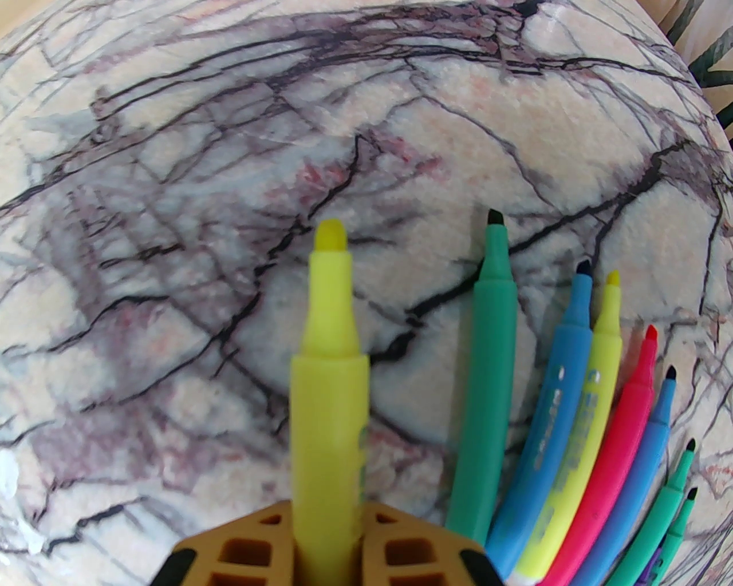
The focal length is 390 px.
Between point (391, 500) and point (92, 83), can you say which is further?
point (92, 83)

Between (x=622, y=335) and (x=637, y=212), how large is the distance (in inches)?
2.30

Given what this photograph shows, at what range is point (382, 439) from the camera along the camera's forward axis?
0.386 ft

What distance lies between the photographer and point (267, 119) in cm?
13.7

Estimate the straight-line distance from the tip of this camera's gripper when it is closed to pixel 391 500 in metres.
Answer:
0.036

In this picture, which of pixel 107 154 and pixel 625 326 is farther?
pixel 107 154

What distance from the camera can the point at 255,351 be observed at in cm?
12.4

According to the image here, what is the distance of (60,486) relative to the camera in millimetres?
117

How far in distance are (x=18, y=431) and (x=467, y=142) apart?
23.1 cm

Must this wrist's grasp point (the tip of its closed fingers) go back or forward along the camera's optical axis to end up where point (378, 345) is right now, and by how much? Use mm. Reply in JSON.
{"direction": "forward", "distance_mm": 33}

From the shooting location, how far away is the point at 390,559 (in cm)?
6.6

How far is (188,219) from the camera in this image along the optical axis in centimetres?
13.2

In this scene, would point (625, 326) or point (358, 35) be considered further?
point (358, 35)

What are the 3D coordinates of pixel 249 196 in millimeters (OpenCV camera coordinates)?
(-29, -36, 132)

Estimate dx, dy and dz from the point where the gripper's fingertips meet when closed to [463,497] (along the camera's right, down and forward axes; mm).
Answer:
(40, 15, 15)

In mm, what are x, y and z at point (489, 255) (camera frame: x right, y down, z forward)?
(51, -13, 116)

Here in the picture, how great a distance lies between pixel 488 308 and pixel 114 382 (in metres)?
0.133

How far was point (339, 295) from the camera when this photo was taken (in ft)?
0.226

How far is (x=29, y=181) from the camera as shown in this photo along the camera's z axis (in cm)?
14.1

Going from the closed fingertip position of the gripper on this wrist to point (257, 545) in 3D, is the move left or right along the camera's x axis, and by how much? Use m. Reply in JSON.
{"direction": "left", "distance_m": 0.017}

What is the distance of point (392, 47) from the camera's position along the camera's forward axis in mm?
142

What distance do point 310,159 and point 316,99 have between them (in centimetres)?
2.9

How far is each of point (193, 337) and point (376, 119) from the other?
104 mm

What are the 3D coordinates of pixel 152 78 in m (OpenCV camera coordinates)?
(-0.085, -0.104, 0.145)

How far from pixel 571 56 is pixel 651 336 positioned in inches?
5.87

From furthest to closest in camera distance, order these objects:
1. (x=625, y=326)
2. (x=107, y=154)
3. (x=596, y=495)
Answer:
(x=107, y=154) > (x=625, y=326) > (x=596, y=495)

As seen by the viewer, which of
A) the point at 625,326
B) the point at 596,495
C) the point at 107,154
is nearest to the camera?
the point at 596,495
